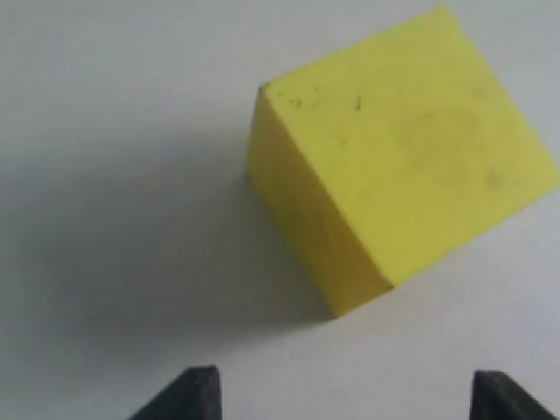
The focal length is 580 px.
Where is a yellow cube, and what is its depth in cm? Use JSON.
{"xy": [391, 150], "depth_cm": 14.8}
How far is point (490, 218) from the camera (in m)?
0.15
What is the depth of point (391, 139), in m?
0.15
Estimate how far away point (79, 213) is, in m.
0.18
